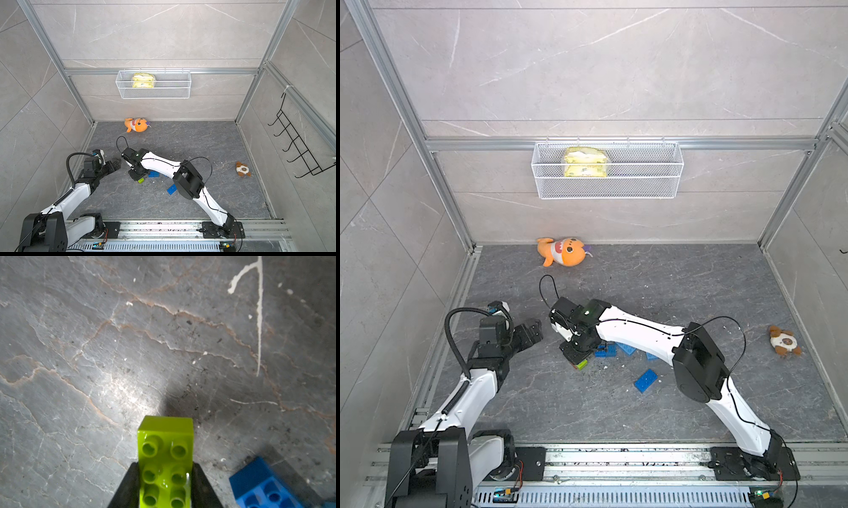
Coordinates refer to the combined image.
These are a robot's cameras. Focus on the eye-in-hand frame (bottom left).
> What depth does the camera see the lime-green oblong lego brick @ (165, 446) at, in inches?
about 3.3 inches
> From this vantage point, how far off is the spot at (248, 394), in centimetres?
about 10.9 centimetres
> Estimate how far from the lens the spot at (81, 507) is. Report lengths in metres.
about 0.156 metres
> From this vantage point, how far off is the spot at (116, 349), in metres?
about 0.114 metres
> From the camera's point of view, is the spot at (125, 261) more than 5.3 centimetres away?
yes
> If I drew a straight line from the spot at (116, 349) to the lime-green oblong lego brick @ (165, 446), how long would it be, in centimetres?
about 7.4 centimetres
